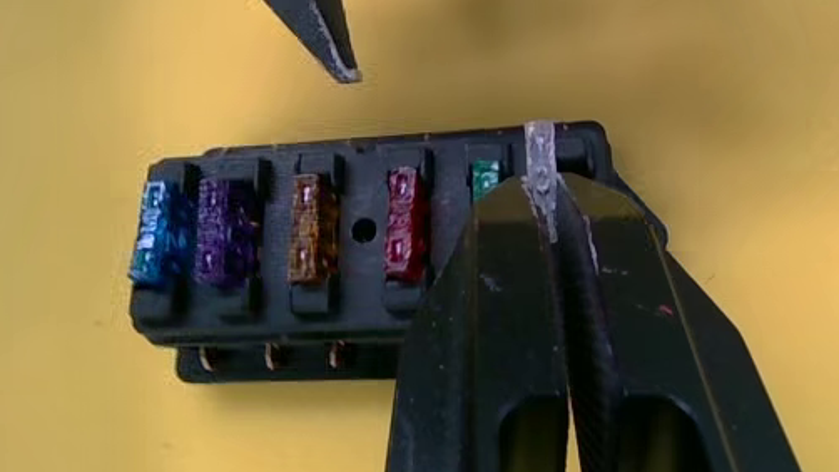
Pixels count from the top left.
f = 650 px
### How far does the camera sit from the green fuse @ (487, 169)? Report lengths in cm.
around 12.5 cm

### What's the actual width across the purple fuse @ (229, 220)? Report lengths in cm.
around 1.1 cm

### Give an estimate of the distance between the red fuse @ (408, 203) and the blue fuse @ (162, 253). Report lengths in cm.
around 5.0 cm

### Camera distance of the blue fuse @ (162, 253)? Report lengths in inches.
around 5.0 in

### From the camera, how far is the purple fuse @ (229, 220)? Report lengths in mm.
around 127 mm

